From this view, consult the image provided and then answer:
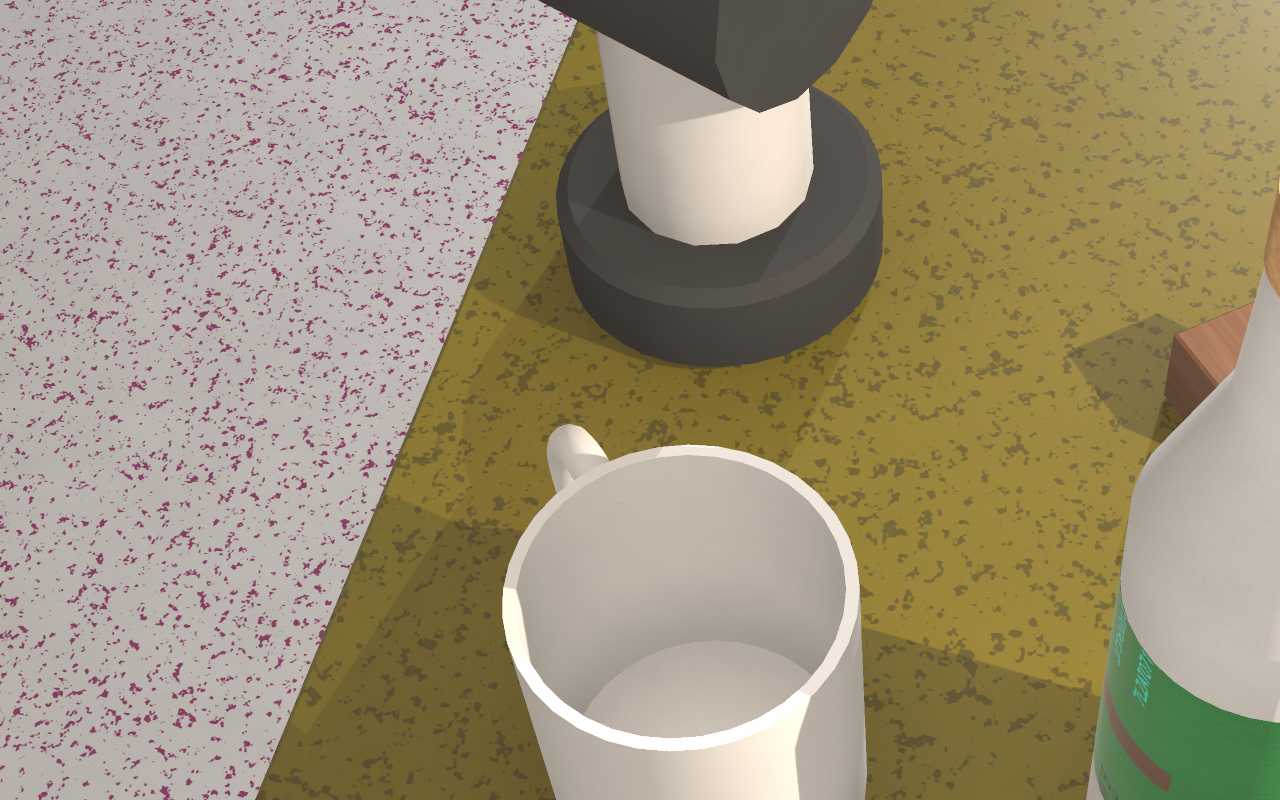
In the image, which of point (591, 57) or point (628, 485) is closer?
point (628, 485)

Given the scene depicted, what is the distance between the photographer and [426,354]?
65.80 inches

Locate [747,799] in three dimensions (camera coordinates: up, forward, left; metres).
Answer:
(-0.089, 0.445, -0.024)

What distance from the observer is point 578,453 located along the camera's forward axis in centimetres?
48.7

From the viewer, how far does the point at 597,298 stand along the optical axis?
59.6cm

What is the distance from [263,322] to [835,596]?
1.30 metres

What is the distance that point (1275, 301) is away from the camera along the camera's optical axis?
32.4cm

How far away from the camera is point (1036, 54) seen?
2.181 feet

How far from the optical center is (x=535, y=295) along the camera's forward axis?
62.4 centimetres

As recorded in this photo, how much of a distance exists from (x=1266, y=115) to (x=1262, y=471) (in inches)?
12.57

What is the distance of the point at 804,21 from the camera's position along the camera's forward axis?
1.683ft

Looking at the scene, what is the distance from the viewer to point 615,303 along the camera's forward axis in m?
0.59

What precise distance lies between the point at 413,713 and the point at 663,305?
0.446 feet

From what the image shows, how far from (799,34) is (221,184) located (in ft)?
4.52

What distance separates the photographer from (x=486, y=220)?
1.76 metres

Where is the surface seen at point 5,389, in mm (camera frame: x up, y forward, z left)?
(9, 1698, 539)

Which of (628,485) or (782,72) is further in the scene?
(782,72)

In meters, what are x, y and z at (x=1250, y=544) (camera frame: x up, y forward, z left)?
(-0.026, 0.357, -0.109)

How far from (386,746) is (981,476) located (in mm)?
181

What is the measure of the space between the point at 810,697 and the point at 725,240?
18.9 cm

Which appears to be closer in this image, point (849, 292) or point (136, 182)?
point (849, 292)

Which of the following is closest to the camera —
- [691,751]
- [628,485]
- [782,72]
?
[691,751]

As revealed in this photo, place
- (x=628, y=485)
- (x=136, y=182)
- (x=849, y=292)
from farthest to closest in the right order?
1. (x=136, y=182)
2. (x=849, y=292)
3. (x=628, y=485)
